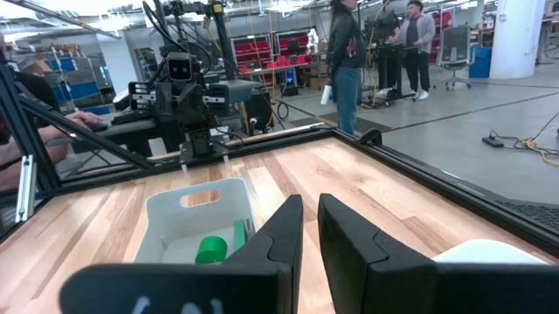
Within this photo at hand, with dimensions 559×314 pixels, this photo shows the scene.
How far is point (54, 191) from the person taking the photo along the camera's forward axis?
0.659 meters

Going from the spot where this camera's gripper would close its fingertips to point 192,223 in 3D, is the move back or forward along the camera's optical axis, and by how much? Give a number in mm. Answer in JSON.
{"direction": "forward", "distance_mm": 311}

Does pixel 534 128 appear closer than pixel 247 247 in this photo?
No

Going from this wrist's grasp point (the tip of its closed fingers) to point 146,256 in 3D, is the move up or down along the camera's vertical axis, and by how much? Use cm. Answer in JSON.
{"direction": "down", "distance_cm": 9.8}

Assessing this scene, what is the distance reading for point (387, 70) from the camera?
4.587 meters

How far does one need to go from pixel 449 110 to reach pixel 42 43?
584.8 centimetres

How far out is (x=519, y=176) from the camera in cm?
210.4

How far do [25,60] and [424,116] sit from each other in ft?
18.011

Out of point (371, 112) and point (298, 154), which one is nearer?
point (298, 154)

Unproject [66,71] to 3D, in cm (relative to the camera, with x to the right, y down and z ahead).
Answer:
(-312.2, -126.3, 403.4)

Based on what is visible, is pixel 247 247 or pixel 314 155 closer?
pixel 247 247

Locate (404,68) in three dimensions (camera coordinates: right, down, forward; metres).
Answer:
(2.000, -1.473, 4.595)

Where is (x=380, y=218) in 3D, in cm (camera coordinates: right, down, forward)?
(14.2, 8.8, 40.9)

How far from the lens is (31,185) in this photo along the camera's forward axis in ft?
1.945

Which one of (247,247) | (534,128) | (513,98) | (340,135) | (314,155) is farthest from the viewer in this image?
(513,98)

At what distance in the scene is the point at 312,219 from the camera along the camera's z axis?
1.423ft

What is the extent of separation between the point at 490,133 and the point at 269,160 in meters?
3.120

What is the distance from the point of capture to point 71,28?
399.8 cm

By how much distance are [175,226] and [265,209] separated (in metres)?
0.145

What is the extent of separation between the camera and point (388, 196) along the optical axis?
18.26 inches

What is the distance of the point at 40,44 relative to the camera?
155.43 inches

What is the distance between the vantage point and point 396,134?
334.6cm

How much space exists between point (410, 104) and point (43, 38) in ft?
18.323

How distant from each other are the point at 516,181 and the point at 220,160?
2.291 meters

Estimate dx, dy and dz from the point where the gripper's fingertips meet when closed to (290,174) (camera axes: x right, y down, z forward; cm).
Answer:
(0.6, 1.5, 50.0)

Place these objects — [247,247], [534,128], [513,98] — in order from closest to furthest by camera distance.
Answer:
[247,247], [534,128], [513,98]

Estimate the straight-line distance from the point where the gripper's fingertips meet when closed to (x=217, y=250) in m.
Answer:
0.280
